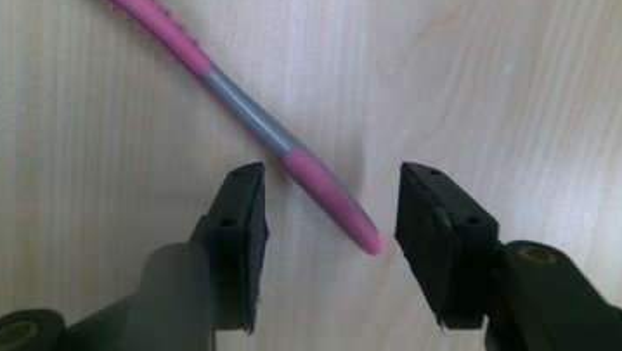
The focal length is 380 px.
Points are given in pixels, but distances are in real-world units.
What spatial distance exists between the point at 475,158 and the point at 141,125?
115mm

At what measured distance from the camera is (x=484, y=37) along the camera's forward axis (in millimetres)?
128

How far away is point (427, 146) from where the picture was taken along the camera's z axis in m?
0.133

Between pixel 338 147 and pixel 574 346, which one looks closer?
pixel 574 346

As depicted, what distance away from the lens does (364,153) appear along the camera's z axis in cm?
12.8

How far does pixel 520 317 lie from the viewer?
0.195 feet

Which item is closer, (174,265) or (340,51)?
(174,265)

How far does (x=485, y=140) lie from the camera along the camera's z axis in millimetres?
139

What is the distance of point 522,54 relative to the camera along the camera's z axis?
13.4 centimetres

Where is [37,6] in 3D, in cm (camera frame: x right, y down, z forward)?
(-7.0, -4.4, 9.3)

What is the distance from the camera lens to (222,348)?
5.20 inches

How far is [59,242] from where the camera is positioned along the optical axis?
0.359 feet

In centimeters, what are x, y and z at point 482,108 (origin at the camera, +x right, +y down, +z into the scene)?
(6.1, -2.4, 13.5)

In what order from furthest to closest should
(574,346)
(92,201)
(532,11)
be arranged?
(532,11)
(92,201)
(574,346)

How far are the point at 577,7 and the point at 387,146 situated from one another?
0.085 metres

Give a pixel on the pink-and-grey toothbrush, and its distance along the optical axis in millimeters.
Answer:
(219, 85), 103 millimeters

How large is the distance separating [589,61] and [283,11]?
11.7cm

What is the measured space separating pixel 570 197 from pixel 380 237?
0.089 metres
